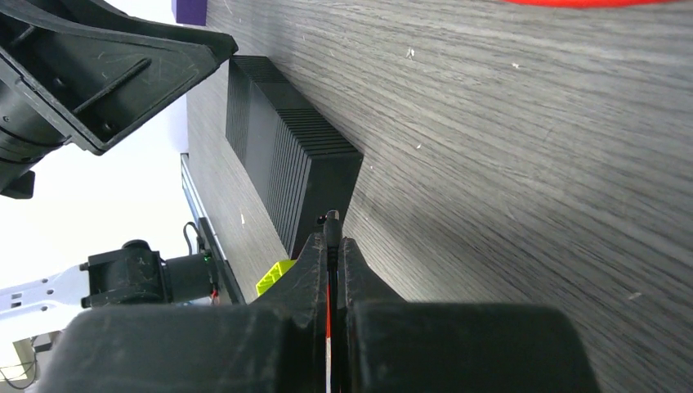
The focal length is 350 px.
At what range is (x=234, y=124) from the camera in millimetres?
256

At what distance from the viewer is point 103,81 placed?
194mm

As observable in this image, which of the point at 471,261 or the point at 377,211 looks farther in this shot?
the point at 377,211

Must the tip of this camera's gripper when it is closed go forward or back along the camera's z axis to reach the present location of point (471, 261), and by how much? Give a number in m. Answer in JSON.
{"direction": "back", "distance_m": 0.028}

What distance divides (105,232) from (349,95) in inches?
28.96

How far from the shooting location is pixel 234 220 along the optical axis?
1.327 ft

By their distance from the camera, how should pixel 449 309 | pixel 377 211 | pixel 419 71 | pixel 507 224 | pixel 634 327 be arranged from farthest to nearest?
pixel 377 211
pixel 419 71
pixel 507 224
pixel 634 327
pixel 449 309

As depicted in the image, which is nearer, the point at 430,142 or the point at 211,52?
the point at 430,142

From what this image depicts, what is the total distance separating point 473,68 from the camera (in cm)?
11.1

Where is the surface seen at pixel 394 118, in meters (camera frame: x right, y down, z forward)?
(0.022, -0.034, 0.147)

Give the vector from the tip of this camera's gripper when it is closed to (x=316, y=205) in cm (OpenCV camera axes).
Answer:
(-1.0, -1.6, 2.4)

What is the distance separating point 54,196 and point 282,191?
0.659 m

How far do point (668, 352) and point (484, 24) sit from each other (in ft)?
0.315

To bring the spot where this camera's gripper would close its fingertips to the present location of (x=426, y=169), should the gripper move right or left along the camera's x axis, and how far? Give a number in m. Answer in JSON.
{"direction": "right", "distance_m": 0.035}

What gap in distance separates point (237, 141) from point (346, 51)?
0.387 feet

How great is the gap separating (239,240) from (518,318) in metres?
0.387

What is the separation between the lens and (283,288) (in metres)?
0.088

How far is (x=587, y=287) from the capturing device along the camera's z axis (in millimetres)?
90

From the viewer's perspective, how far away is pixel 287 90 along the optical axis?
21.4cm

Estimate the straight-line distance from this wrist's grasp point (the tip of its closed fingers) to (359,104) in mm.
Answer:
66

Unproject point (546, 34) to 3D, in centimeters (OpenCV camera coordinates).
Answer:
(5.3, -4.3, 9.1)

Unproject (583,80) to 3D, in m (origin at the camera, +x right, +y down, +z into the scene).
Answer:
(0.059, -0.029, 0.085)

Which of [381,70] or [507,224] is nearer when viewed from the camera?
[507,224]

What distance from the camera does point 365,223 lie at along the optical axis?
0.574 ft

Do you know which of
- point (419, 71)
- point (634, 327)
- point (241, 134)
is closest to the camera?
point (634, 327)

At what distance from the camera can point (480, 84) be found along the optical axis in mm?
110

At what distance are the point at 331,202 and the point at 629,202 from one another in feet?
0.395
